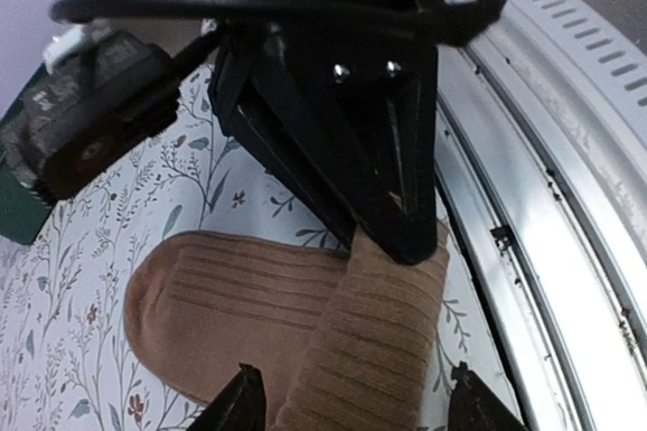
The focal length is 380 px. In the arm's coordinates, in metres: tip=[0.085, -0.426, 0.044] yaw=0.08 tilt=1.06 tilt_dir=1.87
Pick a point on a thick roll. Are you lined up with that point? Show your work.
Thick roll: pixel (369, 358)
Going straight down, the gripper lands at: (366, 390)
Gap right in the image ≈ 0.002 m
Gap up in the image ≈ 0.010 m
Image right, in the arm's axes = (cos(yaw), sin(yaw)) = (cos(0.08), sin(0.08)) = (0.997, 0.080)
Image up, in the arm's axes = (-sin(yaw), cos(yaw)) = (-0.080, 0.997)
Move = gap right × image right + gap up × image up = 0.002 × (0.997, 0.080) + 0.010 × (-0.080, 0.997) = (0.001, 0.010) m
Target = tip + move = (0.085, -0.426) + (0.001, 0.010) = (0.086, -0.416) m
Length of the move = √(0.001² + 0.010²) = 0.010 m
Lined up (within 0.02 m)? 0.010 < 0.02, so yes
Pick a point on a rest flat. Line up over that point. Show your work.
Rest flat: pixel (225, 303)
Going straight down, the gripper lands at: (366, 390)
Gap right in the image ≈ -0.076 m
Gap up in the image ≈ 0.040 m
Image right, in the arm's axes = (cos(yaw), sin(yaw)) = (cos(0.08), sin(0.08)) = (0.997, 0.080)
Image up, in the arm's axes = (-sin(yaw), cos(yaw)) = (-0.080, 0.997)
Move = gap right × image right + gap up × image up = -0.076 × (0.997, 0.080) + 0.040 × (-0.080, 0.997) = (-0.079, 0.034) m
Target = tip + move = (0.085, -0.426) + (-0.079, 0.034) = (0.006, -0.392) m
Length of the move = √((-0.079)² + 0.034²) = 0.086 m
Lined up already (within 0.02 m)? 0.086 ≥ 0.02, so no
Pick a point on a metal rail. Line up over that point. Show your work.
Metal rail: pixel (582, 270)
Going straight down, the gripper lands at: (366, 390)
Gap right in the image ≈ 0.073 m
Gap up in the image ≈ 0.034 m
Image right, in the arm's axes = (cos(yaw), sin(yaw)) = (cos(0.08), sin(0.08)) = (0.997, 0.080)
Image up, in the arm's axes = (-sin(yaw), cos(yaw)) = (-0.080, 0.997)
Move = gap right × image right + gap up × image up = 0.073 × (0.997, 0.080) + 0.034 × (-0.080, 0.997) = (0.070, 0.040) m
Target = tip + move = (0.085, -0.426) + (0.070, 0.040) = (0.155, -0.386) m
Length of the move = √(0.070² + 0.040²) = 0.081 m
Lined up already (within 0.02 m)? 0.081 ≥ 0.02, so no
